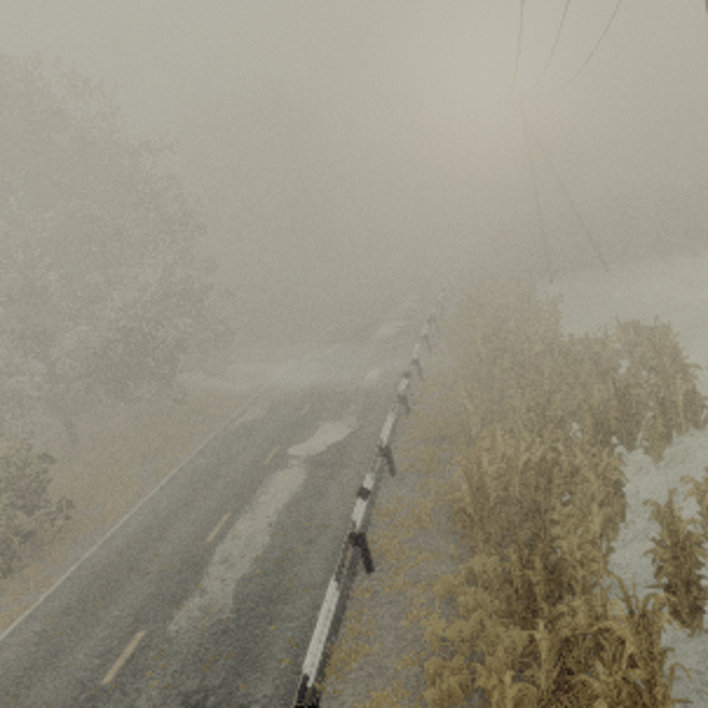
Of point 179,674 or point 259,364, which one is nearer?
point 179,674

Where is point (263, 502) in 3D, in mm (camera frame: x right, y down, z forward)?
(-2080, 3629, 21129)

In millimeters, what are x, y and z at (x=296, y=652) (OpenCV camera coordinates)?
(-752, 4730, 13729)

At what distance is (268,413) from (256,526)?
11.7 m

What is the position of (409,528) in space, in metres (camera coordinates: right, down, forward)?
(1.34, 3.67, 17.25)

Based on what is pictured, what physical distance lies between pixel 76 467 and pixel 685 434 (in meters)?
23.5

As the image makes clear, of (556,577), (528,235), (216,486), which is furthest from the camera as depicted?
(528,235)

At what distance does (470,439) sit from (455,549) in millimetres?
6637

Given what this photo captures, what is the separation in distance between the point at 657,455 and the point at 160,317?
2466 cm

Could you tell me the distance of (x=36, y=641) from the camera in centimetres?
1751

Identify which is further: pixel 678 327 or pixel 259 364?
pixel 259 364

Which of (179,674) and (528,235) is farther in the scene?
(528,235)

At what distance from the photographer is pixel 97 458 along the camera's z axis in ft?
105

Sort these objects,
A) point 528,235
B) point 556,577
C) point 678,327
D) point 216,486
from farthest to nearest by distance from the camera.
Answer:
point 528,235, point 678,327, point 216,486, point 556,577

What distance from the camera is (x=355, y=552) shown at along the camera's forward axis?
664 inches

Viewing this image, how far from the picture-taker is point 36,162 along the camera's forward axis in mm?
32602

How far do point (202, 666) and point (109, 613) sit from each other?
4.11 m

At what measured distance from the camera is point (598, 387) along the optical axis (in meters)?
19.0

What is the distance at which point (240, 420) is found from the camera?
104ft

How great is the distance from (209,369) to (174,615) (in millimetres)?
29296

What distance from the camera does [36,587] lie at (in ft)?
69.6

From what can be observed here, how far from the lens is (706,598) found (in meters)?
10.8
